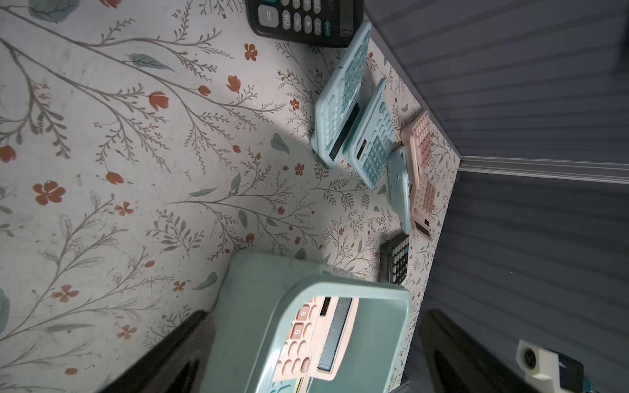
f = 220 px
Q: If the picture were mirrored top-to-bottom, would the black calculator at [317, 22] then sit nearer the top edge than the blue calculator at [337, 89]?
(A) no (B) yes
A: A
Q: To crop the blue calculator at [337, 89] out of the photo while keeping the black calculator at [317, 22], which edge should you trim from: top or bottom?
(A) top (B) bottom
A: B
